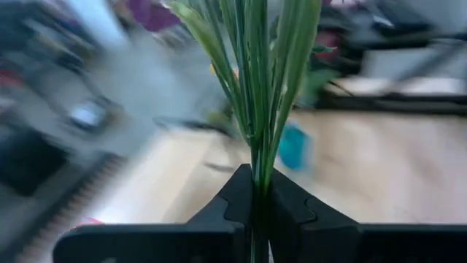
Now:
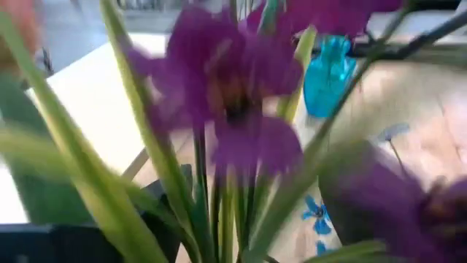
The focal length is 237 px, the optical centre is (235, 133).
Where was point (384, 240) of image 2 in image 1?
on the gripper
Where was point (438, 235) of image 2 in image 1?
on the gripper
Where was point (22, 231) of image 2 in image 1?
on the gripper
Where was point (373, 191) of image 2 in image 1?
on the gripper
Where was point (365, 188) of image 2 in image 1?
on the gripper
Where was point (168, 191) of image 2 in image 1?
on the gripper
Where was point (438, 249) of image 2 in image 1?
on the gripper
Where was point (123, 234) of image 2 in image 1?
on the gripper
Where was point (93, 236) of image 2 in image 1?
on the gripper
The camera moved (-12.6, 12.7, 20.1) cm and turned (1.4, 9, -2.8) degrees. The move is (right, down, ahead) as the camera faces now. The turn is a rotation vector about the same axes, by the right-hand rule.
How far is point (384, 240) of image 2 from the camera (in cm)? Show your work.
Match in image 1: it moves with the camera, so can't triangulate
Depth ≈ 6.4 cm
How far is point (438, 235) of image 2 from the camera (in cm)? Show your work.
Match in image 1: it moves with the camera, so can't triangulate
Depth ≈ 5.1 cm
